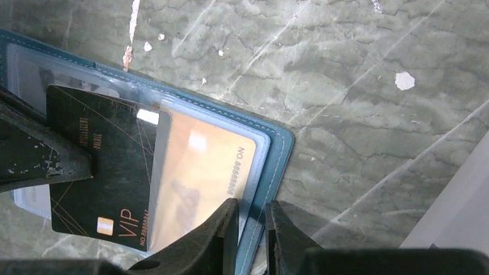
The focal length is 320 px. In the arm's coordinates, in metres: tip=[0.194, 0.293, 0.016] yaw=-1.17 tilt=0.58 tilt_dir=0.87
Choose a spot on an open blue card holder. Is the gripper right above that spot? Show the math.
Open blue card holder: pixel (276, 151)
Spot straight below the gripper: (257, 203)
Gap right in the image: about 0.007 m
Gap up in the image: about 0.025 m
Image right, in the arm's axes = (cos(yaw), sin(yaw)) = (cos(-1.17), sin(-1.17)) = (0.390, -0.921)
Image up, in the arm's axes = (-sin(yaw), cos(yaw)) = (0.921, 0.390)
Move = gap right * image right + gap up * image up = 0.007 * (0.390, -0.921) + 0.025 * (0.921, 0.390) = (0.026, 0.003) m
Goal = tip + move = (0.194, 0.293) + (0.026, 0.003) = (0.220, 0.296) m
Length of the move = sqrt(0.026^2 + 0.003^2) = 0.026 m
Lined up (within 0.02 m)? 0.026 >= 0.02, so no
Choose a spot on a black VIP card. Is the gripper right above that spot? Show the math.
Black VIP card: pixel (98, 165)
Spot straight below the gripper: (257, 203)
Gap right in the image: about -0.080 m
Gap up in the image: about 0.013 m
Image right, in the arm's axes = (cos(yaw), sin(yaw)) = (cos(-1.17), sin(-1.17)) = (0.390, -0.921)
Image up, in the arm's axes = (-sin(yaw), cos(yaw)) = (0.921, 0.390)
Move = gap right * image right + gap up * image up = -0.080 * (0.390, -0.921) + 0.013 * (0.921, 0.390) = (-0.019, 0.079) m
Goal = tip + move = (0.194, 0.293) + (-0.019, 0.079) = (0.175, 0.372) m
Length of the move = sqrt((-0.019)^2 + 0.079^2) = 0.081 m
Lined up (within 0.02 m)? 0.081 >= 0.02, so no
